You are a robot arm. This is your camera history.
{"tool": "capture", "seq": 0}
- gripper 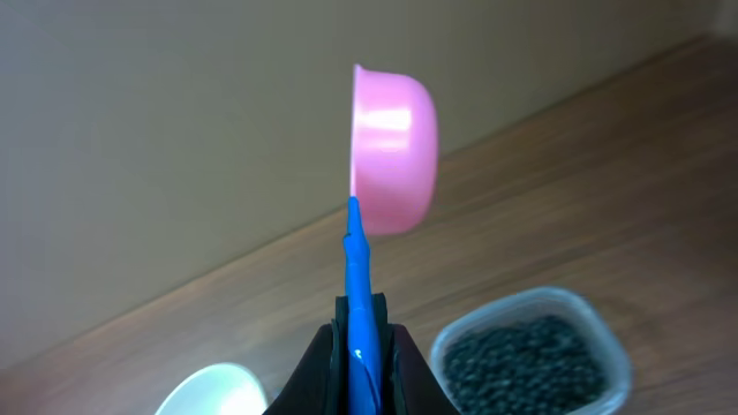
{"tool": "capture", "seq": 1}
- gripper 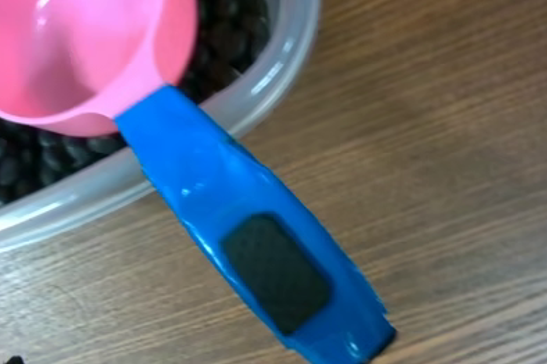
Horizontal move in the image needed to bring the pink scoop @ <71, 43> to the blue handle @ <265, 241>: right.
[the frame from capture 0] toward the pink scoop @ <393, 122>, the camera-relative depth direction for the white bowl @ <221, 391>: closer
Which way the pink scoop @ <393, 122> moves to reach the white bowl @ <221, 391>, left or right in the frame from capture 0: left.
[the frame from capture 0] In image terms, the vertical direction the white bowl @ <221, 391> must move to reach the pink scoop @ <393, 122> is up.
